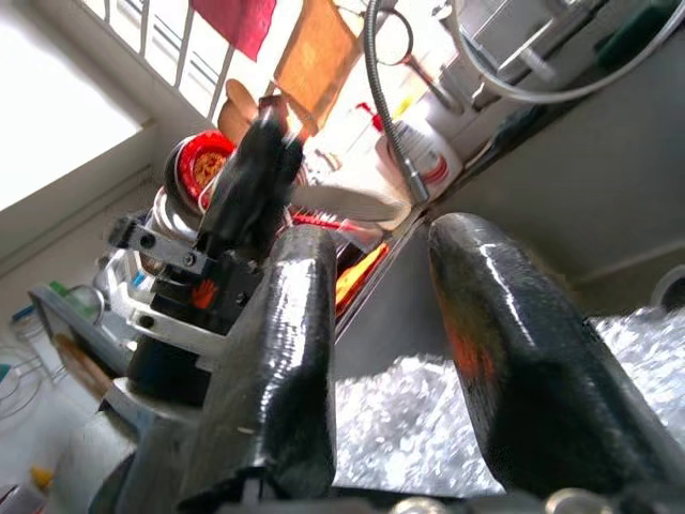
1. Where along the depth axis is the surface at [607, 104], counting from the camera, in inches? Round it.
17 in
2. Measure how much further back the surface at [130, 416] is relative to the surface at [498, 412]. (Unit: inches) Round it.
5 in
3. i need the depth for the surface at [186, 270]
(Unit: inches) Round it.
7 in
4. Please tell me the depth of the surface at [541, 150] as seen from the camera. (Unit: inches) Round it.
20 in
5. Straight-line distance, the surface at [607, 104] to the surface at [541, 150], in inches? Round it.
3 in
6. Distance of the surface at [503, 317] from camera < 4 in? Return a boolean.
true
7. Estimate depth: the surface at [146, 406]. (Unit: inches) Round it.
7 in
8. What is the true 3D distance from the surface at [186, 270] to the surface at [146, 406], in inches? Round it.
2 in
